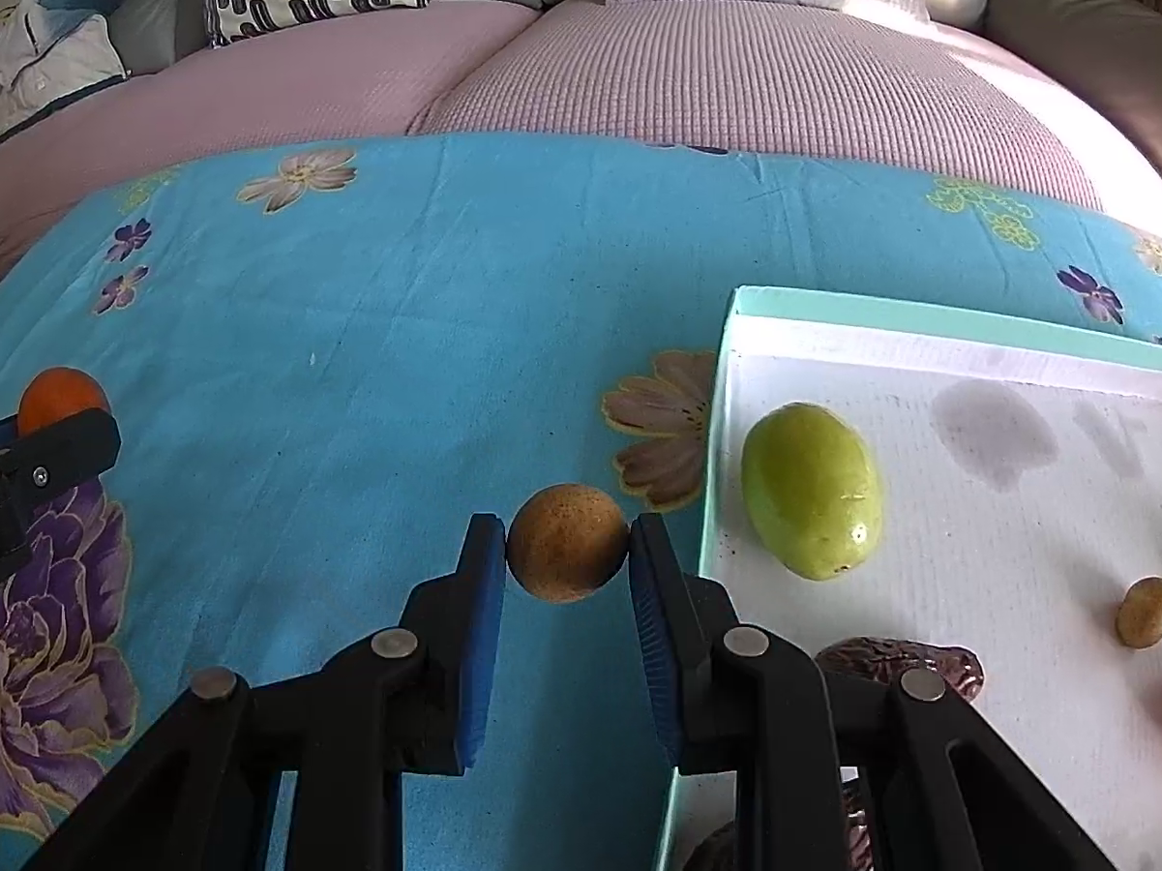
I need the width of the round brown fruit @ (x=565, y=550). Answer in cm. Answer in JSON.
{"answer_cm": 2.7}
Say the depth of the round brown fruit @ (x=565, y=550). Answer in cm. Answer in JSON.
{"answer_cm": 11.6}
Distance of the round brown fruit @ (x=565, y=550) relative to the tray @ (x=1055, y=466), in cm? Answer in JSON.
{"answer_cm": 19.5}
